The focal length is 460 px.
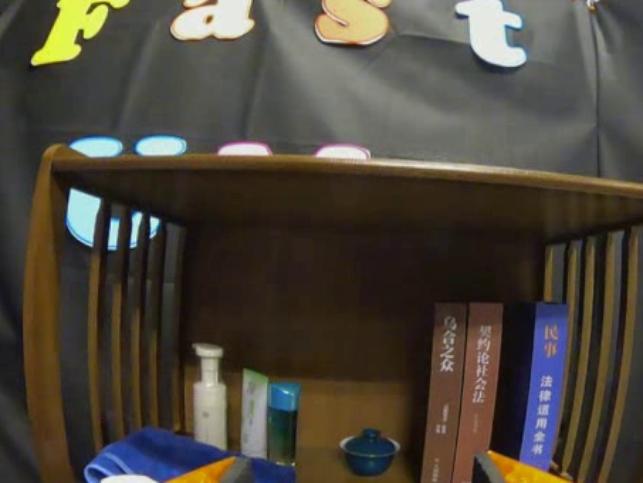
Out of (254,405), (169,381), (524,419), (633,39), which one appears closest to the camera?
(524,419)

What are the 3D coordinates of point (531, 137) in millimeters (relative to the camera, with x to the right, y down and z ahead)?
(562, -335, 1146)

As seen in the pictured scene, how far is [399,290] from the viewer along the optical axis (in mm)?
651

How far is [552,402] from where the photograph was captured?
1.419 ft

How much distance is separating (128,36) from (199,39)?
235mm

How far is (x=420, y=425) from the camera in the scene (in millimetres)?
612

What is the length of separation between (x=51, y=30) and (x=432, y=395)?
161.3 centimetres

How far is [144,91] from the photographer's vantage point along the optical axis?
3.897 feet

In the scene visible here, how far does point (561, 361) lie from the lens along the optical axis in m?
0.44

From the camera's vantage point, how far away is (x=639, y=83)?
104.3 centimetres

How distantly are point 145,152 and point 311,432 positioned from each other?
90.1cm

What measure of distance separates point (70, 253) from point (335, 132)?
74.5 cm

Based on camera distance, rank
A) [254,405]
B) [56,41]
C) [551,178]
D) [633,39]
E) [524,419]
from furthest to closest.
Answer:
[56,41] → [633,39] → [254,405] → [524,419] → [551,178]

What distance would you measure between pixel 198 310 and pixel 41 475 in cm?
39.6

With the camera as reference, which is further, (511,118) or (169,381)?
(511,118)

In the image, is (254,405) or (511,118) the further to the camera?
(511,118)

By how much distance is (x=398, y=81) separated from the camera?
121.5 cm

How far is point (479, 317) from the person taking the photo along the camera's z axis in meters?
0.48

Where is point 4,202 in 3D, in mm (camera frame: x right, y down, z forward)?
(-885, -139, 1074)

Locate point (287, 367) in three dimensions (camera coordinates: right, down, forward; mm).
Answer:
(-52, 206, 647)

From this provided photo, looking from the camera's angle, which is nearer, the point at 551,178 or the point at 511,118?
the point at 551,178

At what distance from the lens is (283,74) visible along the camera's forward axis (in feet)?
4.00

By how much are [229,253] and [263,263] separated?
0.181 ft
